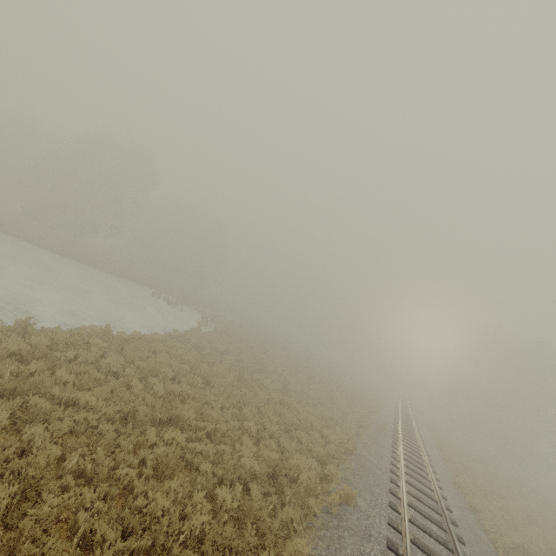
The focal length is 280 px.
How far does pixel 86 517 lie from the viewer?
4.78 m

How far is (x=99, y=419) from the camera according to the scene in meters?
7.24

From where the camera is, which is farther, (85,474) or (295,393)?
(295,393)

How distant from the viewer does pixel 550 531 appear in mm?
17641

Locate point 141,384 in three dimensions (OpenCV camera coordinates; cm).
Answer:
(-496, 386, 1009)

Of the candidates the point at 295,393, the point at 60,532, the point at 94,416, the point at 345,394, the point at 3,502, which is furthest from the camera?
the point at 345,394

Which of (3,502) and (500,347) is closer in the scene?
(3,502)

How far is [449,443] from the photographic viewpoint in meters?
31.0

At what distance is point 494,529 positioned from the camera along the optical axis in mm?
12578

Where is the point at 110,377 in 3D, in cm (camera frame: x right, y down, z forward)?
(-571, 339, 948)

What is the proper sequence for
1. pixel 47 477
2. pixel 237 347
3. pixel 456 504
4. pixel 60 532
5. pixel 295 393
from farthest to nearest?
pixel 237 347 > pixel 295 393 > pixel 456 504 > pixel 47 477 > pixel 60 532

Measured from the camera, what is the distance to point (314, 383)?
27.2m

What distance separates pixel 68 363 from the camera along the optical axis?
28.7 feet

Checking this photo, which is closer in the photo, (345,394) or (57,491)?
(57,491)
